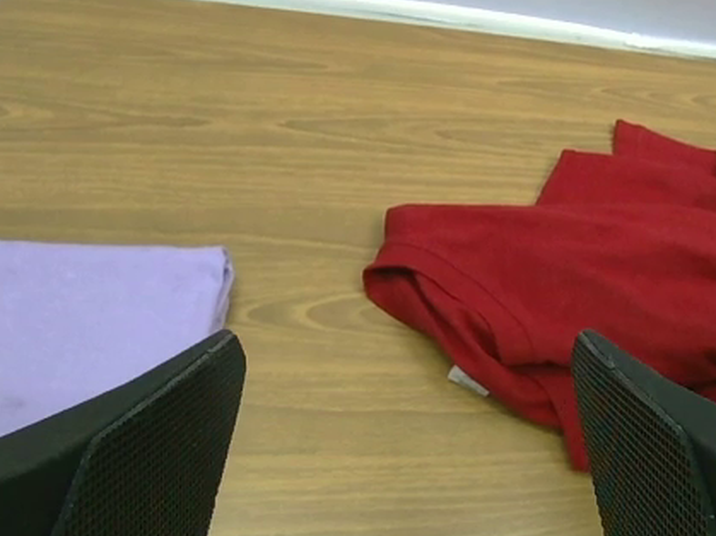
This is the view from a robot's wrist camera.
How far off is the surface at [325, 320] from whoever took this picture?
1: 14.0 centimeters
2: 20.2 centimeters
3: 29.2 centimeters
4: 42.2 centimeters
4: 42.2 centimeters
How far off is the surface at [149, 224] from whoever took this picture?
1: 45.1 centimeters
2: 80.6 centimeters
1: 45.1 centimeters
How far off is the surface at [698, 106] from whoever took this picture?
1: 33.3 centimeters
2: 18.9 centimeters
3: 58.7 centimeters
3: 58.7 centimeters
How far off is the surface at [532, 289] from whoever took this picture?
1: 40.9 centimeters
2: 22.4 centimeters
1: 40.9 centimeters
